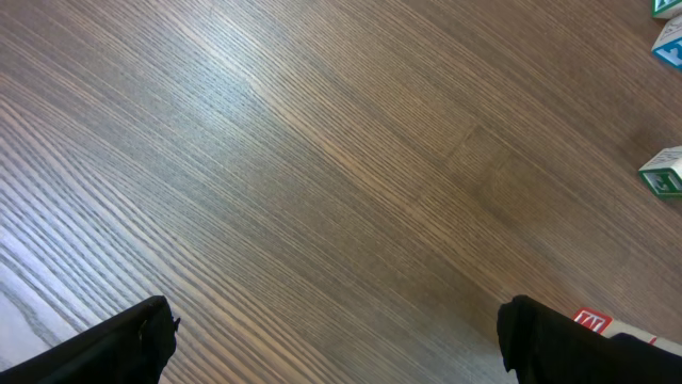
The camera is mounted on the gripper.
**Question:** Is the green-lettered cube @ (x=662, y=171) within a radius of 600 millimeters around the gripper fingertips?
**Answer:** yes

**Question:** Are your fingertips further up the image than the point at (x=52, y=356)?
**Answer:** yes

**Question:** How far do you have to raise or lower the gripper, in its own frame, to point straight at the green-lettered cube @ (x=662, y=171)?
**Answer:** 32 millimeters down

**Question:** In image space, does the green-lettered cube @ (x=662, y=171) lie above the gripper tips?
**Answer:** yes

